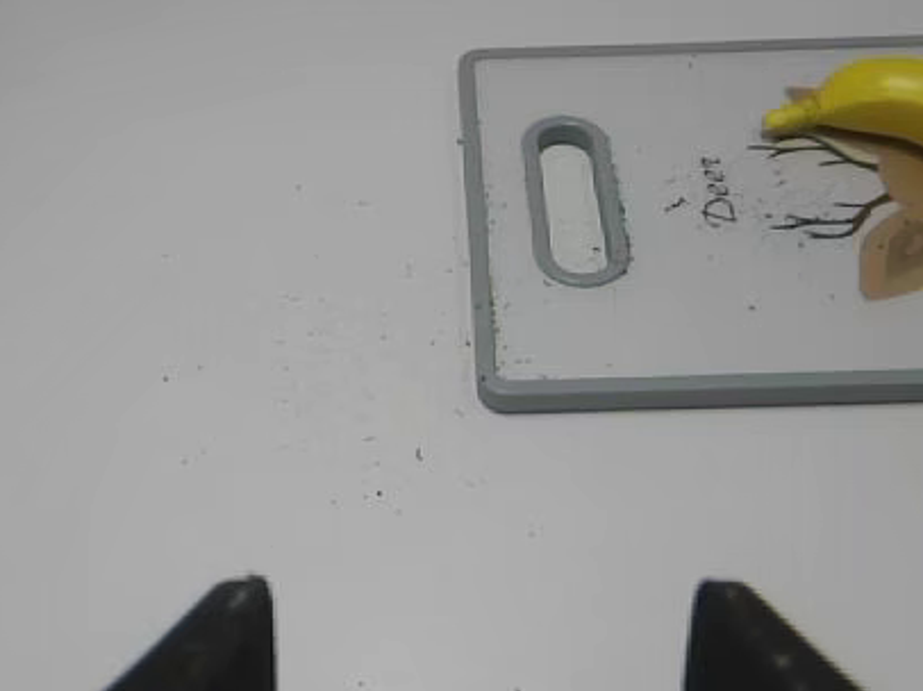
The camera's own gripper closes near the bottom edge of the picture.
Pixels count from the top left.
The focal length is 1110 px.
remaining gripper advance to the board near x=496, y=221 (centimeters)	37.9
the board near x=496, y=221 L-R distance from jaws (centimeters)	1.2 to the right
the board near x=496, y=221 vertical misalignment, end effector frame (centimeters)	3.9 down
